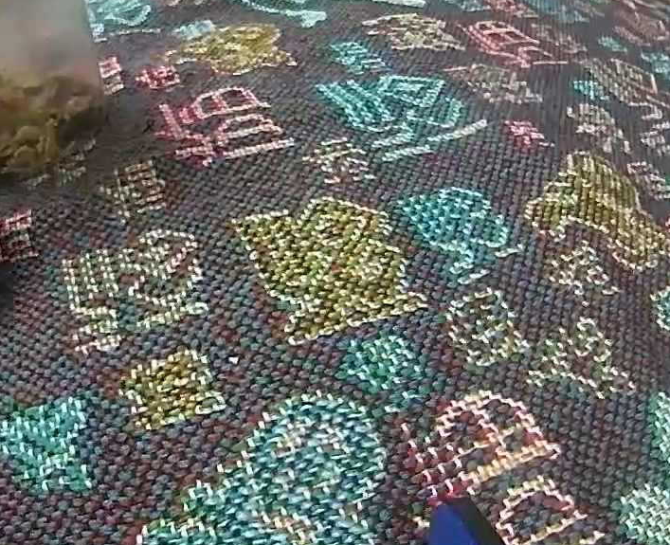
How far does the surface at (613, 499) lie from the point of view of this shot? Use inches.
4.8 inches
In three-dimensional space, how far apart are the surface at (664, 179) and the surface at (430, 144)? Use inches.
4.2 inches
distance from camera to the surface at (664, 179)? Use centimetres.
22.0 centimetres
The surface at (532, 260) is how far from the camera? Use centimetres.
17.4 centimetres
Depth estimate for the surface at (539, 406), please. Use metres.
0.140 metres
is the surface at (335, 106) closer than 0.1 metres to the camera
no
